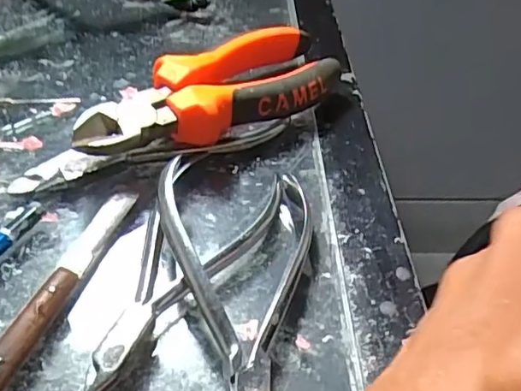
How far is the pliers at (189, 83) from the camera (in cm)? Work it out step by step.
Edges: (72, 135), (338, 61)
True size across the line of sight ≈ 13.8 cm
Size in pixels = sqrt((338 - 72)^2 + (135 - 61)^2) = 276 px
Focal length ≈ 570 px
Depth = focal length * true size / size in pixels = 570 * 13.8 / 276 = 28.5 cm
